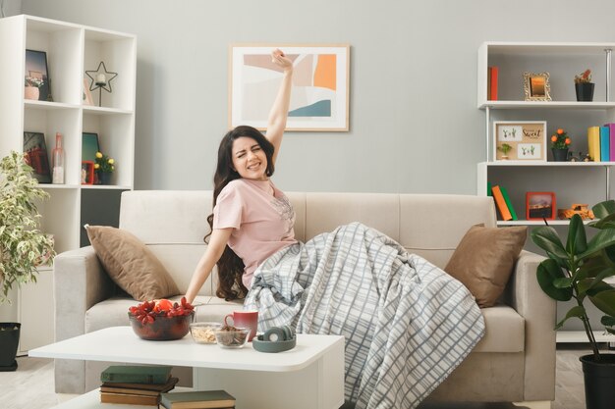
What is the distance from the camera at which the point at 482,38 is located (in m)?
4.77

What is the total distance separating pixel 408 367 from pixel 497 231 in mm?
688

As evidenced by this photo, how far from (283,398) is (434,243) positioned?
1.45 m

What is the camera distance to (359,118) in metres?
4.81

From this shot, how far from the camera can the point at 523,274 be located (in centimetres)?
292

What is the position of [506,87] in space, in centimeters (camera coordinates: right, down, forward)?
(121, -71, 477)

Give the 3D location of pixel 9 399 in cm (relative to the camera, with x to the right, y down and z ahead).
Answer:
(-123, 81, 322)

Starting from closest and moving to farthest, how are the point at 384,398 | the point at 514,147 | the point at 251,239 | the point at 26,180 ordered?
the point at 384,398 < the point at 251,239 < the point at 26,180 < the point at 514,147

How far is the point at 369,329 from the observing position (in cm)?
278

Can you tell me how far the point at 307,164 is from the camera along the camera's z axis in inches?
191

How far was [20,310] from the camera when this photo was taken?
4094 millimetres

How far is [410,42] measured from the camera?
4.80 m

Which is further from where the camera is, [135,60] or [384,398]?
[135,60]

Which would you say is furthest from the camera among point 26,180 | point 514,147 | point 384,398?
point 514,147

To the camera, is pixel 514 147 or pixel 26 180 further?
pixel 514 147

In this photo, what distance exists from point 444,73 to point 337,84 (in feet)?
2.16

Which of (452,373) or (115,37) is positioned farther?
(115,37)

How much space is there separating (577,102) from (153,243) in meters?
2.56

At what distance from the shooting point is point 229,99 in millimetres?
4852

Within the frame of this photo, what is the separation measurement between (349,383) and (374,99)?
245 centimetres

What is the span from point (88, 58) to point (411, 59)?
1.96 metres

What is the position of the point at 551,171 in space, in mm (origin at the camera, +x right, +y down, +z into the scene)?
(1478, -202, 4730)

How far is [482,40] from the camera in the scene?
4.77 meters
